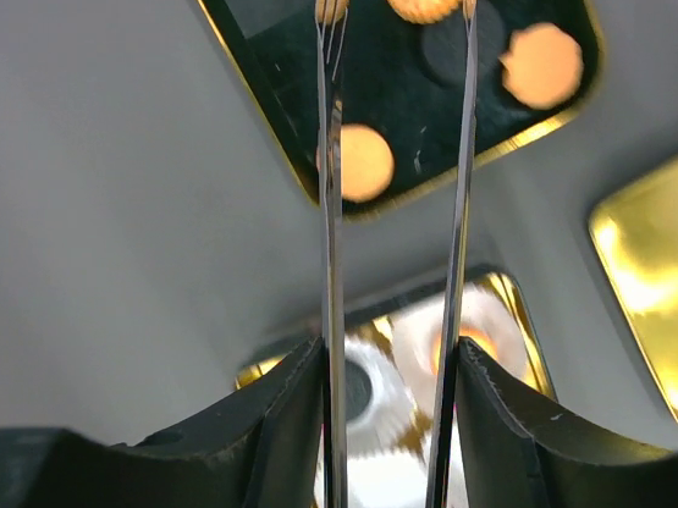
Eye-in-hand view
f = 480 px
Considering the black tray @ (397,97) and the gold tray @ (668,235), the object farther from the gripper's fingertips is the gold tray.
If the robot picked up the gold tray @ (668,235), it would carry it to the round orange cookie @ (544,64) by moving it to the left in the frame.
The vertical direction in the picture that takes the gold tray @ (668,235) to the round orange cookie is up.
